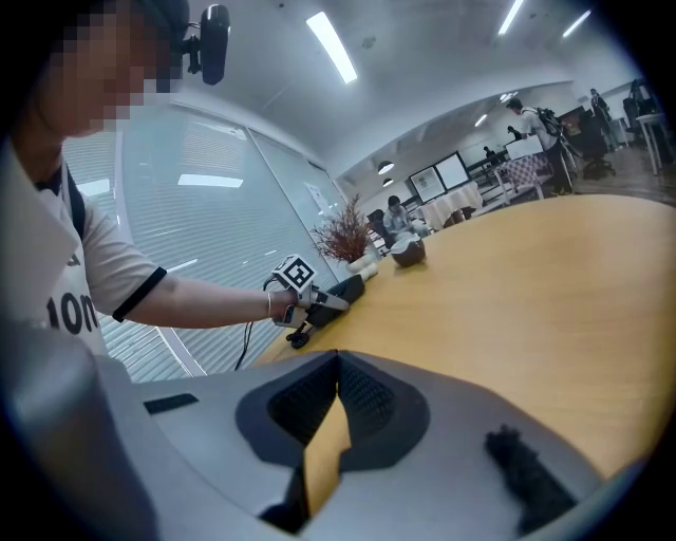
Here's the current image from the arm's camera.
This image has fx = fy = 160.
The point at 462,261 has a depth from the camera of 281 mm.
Along the camera's viewing axis, the point at 429,135 is 2951 mm out.
Of the point at 378,170 and the point at 265,333, the more remote from the camera is the point at 378,170.
The point at 219,264 has a depth from the camera of 564 mm.
The real-world distance between the point at 462,261 and the point at 240,319 is approximately 467 mm.
Seen from the camera, the point at 240,319 lies at a depth of 285 mm.
